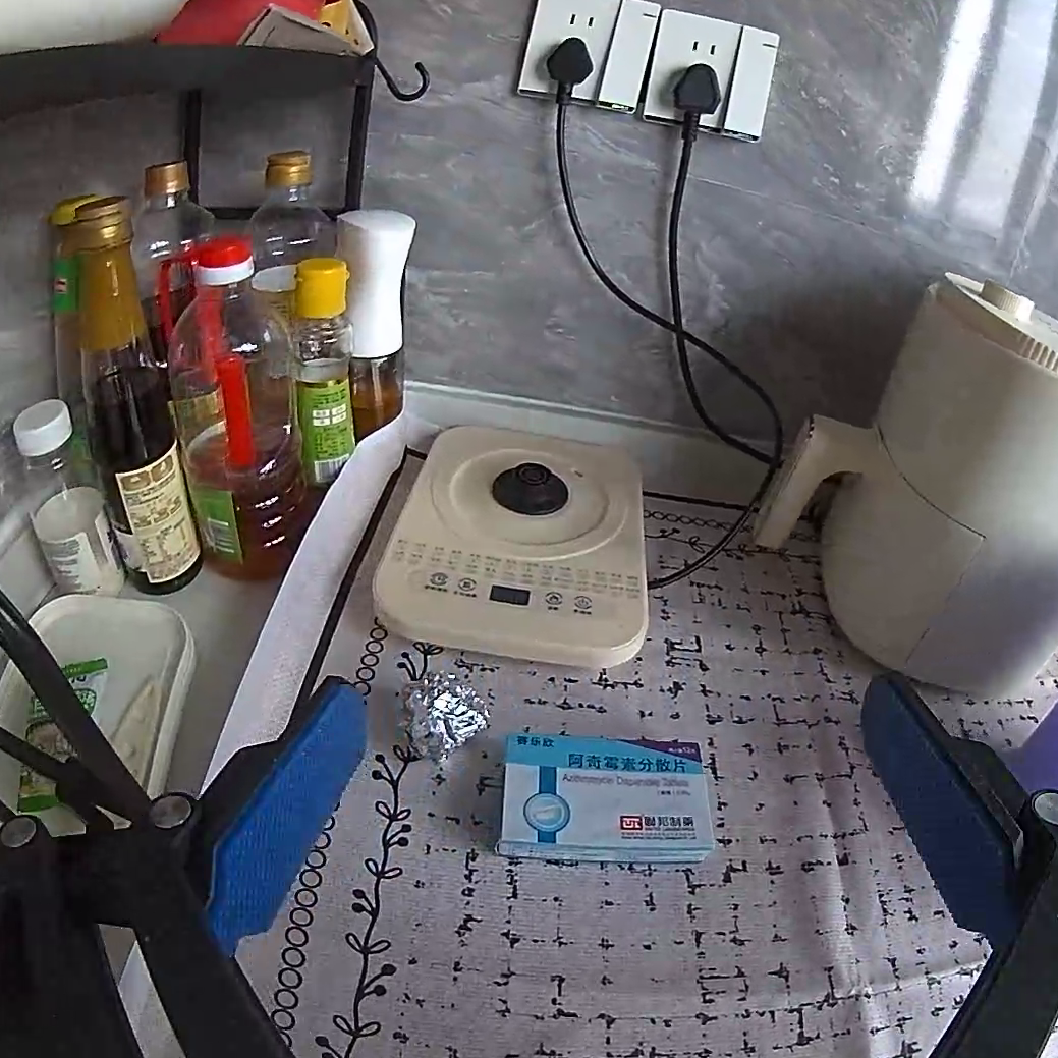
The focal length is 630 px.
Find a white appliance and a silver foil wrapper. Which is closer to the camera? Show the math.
White appliance: at (517, 540), depth ≈ 41.8 cm
Silver foil wrapper: at (444, 710), depth ≈ 28.8 cm
Comparison: 28.8 < 41.8
Answer: silver foil wrapper
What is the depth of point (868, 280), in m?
0.458
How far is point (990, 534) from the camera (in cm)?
32.8
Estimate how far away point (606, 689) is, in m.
0.366
